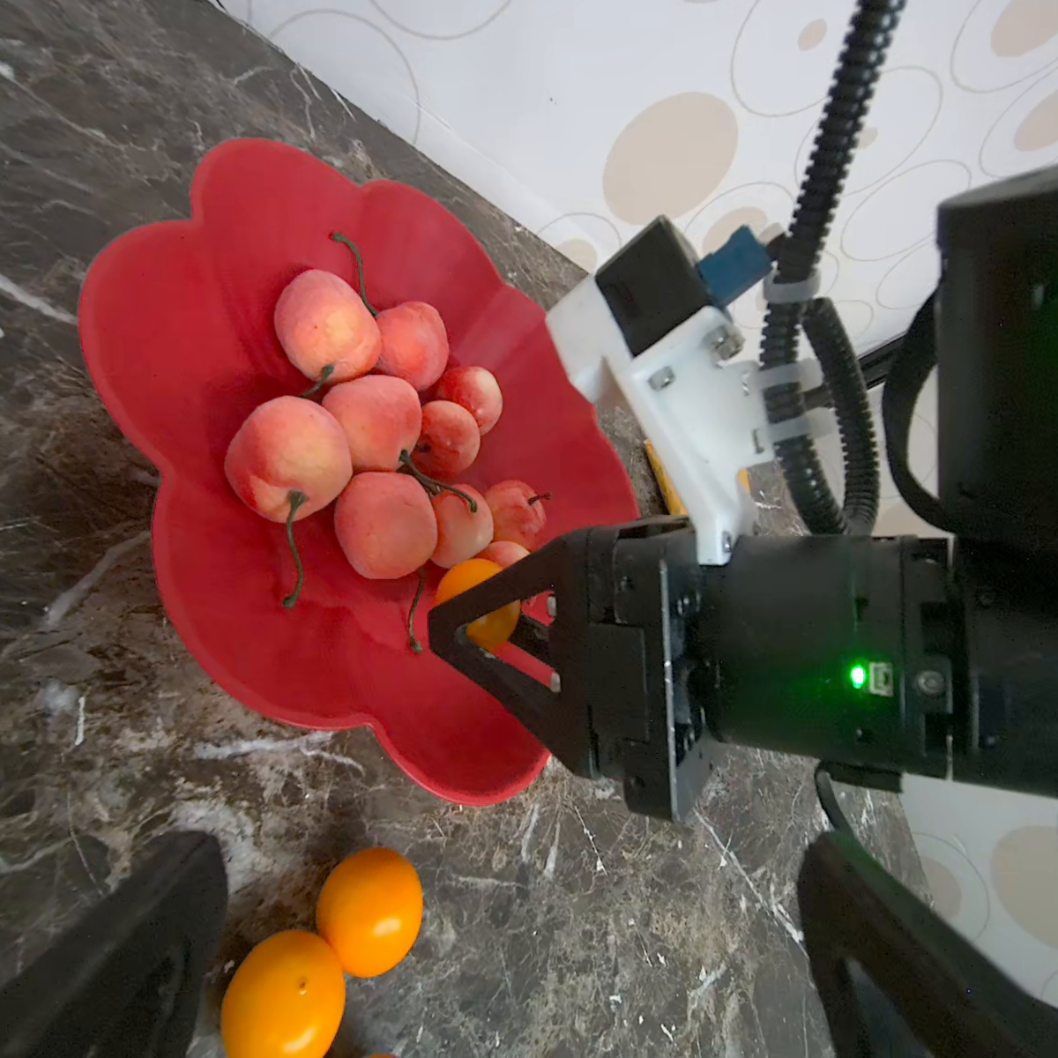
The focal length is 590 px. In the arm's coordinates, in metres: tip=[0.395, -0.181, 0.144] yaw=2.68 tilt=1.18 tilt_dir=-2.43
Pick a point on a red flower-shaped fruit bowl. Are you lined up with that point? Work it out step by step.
Red flower-shaped fruit bowl: at (185, 301)
Spot straight below the gripper: (207, 891)
Gap right in the picture ≈ -0.063 m
Gap up in the picture ≈ 0.156 m
Picture right, in the arm's axes = (cos(yaw), sin(yaw)) = (cos(2.68), sin(2.68)) = (-0.895, 0.445)
Picture up, in the arm's axes = (-sin(yaw), cos(yaw)) = (-0.445, -0.895)
Move = gap right × picture right + gap up × picture up = -0.063 × (-0.895, 0.445) + 0.156 × (-0.445, -0.895) = (-0.013, -0.168) m
New position = tip + move = (0.395, -0.181) + (-0.013, -0.168) = (0.382, -0.349) m
Length of the move = √((-0.013)² + (-0.168)²) = 0.169 m
Lined up (within 0.02 m)? 0.169 ≥ 0.02, so no
